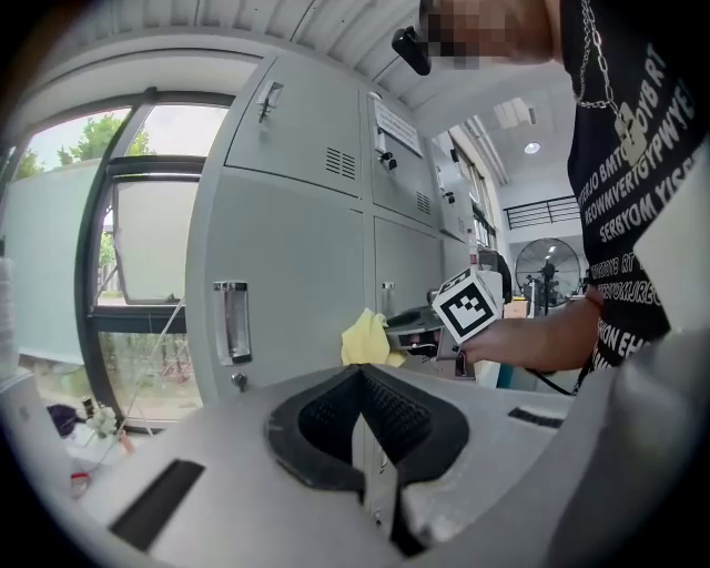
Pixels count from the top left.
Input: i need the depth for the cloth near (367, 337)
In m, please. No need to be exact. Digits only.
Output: 0.25
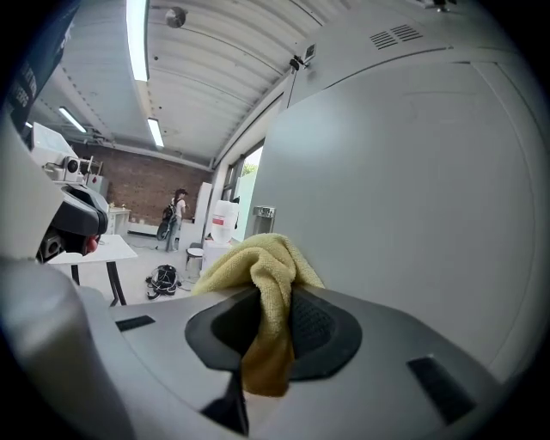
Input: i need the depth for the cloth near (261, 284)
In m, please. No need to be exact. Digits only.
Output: 0.09
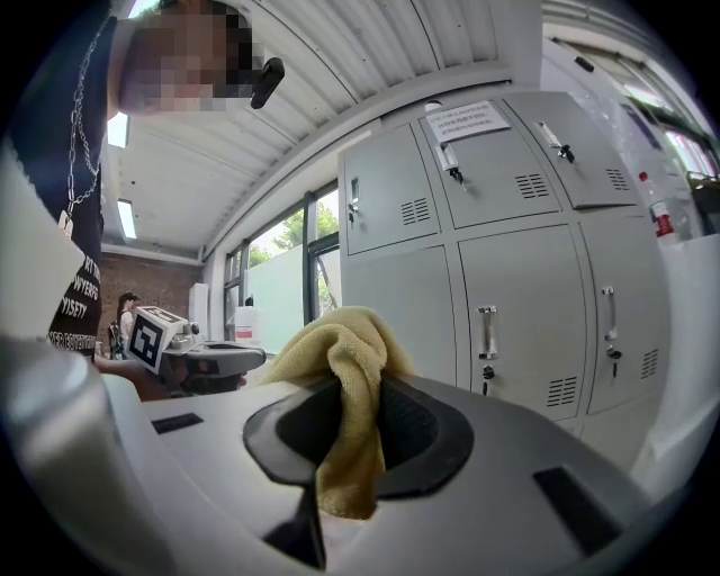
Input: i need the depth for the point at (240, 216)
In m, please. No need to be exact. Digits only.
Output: 2.11
